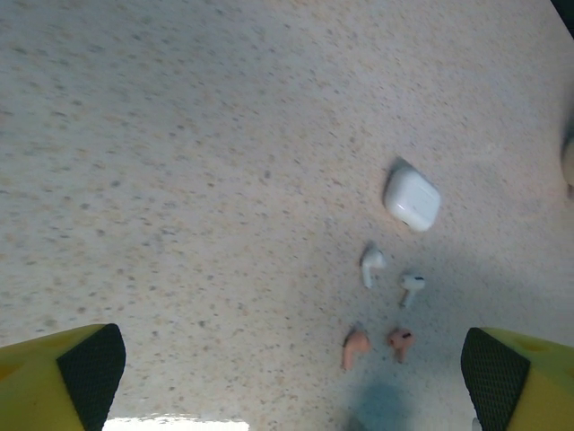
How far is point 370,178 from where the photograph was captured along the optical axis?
0.964ft

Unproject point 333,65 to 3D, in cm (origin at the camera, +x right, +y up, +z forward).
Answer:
(3.6, 11.6, 26.9)

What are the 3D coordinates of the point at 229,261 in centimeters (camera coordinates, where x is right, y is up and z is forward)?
(-3.7, -3.0, 22.4)

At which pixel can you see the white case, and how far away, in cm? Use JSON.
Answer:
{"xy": [412, 199], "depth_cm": 29.3}

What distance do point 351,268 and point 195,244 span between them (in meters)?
0.132

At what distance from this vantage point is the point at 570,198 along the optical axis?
54.0cm

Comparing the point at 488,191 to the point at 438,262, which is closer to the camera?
the point at 438,262

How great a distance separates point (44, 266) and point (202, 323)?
91 mm

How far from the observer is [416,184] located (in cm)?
29.5

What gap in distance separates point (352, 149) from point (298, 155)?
2.12 inches

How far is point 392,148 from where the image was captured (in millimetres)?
308

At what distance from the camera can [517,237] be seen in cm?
44.4

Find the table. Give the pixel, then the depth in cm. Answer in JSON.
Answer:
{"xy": [179, 180], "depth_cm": 20.6}

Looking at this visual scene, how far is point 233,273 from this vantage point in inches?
8.90

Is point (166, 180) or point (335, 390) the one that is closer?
point (166, 180)

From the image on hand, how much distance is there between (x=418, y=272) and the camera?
33.3 centimetres

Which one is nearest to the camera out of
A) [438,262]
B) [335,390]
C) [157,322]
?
[157,322]

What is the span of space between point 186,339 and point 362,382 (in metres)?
0.164

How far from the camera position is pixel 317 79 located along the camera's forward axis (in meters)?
0.262
